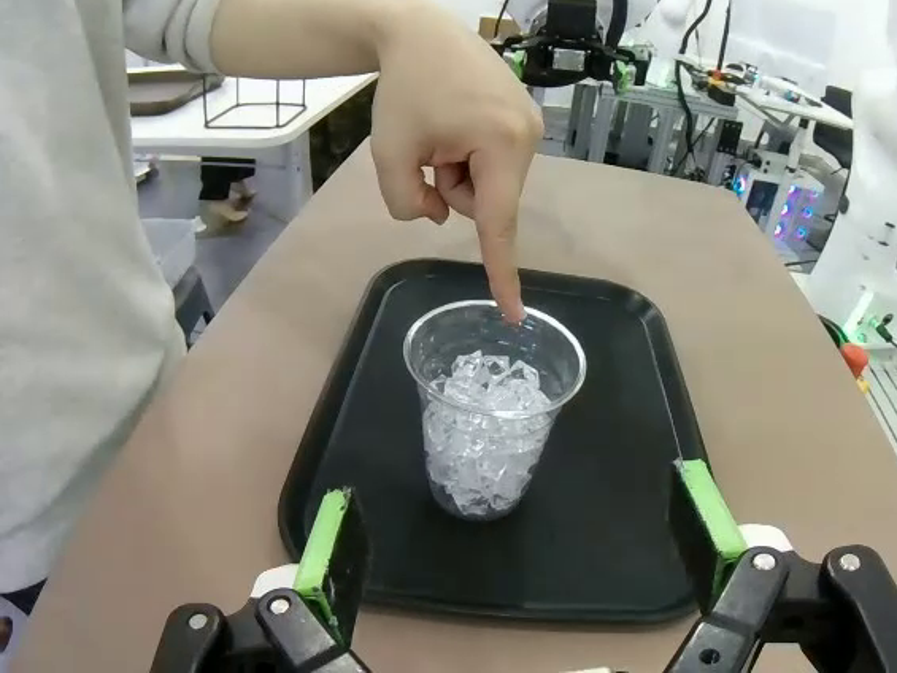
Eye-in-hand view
Check whether the iced cup measures more than 5 centimetres from side to side. Answer yes or no. Answer: Yes.
depth of the iced cup
Roughly is fine. Write numbers in words. Answer: Thirty-two centimetres.
How far does the black tray @ 583,553 lie from the point of view of this shot? Roughly is fine. Write numbers in words. Answer: Thirty-two centimetres.
